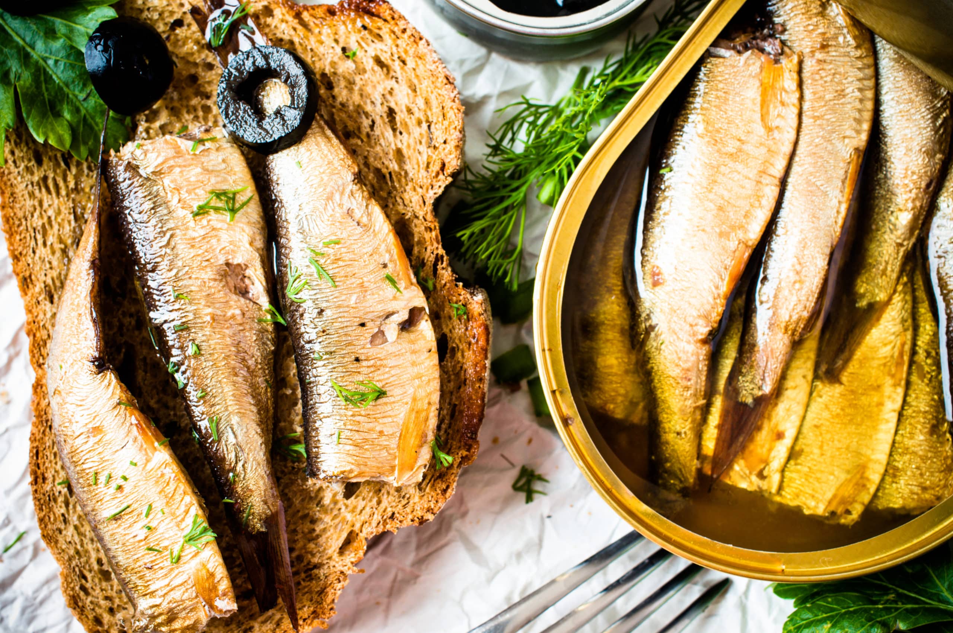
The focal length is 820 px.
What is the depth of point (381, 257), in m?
0.153
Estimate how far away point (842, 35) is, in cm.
14.5
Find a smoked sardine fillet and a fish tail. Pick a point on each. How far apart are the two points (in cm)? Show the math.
Smoked sardine fillet: at (213, 323), depth: about 15.1 cm
Fish tail: at (735, 426), depth: about 15.2 cm
Difference in the image plane: about 9.9 cm
Depth difference = 15.2 - 15.1 = 0.1 cm
Straight-line distance = sqrt(difference in the image plane^2 + depth difference^2) = sqrt(9.9^2 + 0.1^2) = 9.9 cm
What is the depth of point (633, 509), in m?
0.152
